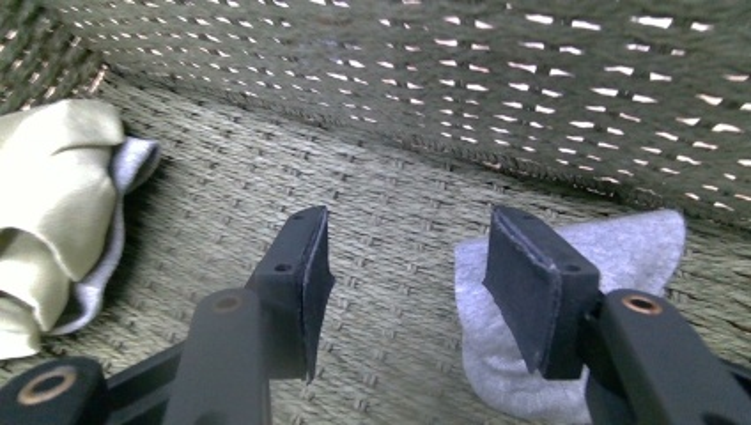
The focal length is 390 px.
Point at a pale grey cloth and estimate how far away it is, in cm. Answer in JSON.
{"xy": [620, 257], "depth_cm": 14.5}
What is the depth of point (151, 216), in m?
0.209
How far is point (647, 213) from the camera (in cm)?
16.0
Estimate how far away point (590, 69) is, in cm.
12.2
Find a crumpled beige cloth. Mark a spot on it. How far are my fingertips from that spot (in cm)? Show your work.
Where the fingertips would meet: at (404, 240), depth ≈ 11.2 cm
Crumpled beige cloth: at (48, 204), depth ≈ 15.4 cm
Forward = object depth - fingertip depth = 15.4 - 11.2 = 4.2 cm
Right of the fingertips ≈ -14.1 cm
Down from the fingertips ≈ -1.1 cm
Distance = √(forward² + right² + down²) = √(4.2² + (-14.1)² + (-1.1)²) = 14.8 cm
